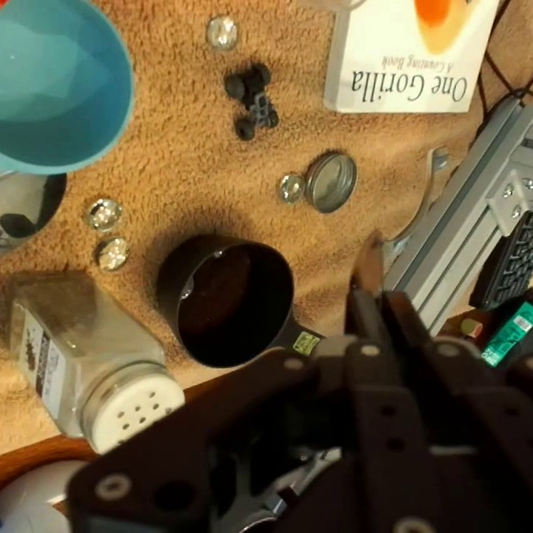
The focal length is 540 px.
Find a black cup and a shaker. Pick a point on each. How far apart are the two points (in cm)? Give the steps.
Black cup: at (235, 303), depth: about 37.3 cm
Shaker: at (94, 363), depth: about 21.6 cm
Gap across the image: about 4.6 cm
Depth gap = 37.3 - 21.6 = 15.7 cm
Total distance = sqrt(gap across the image^2 + depth gap^2) = sqrt(4.6^2 + 15.7^2) = 16.4 cm
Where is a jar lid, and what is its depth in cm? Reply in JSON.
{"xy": [332, 182], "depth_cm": 38.3}
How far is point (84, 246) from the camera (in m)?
0.285
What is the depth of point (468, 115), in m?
0.476
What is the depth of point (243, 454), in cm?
10.3
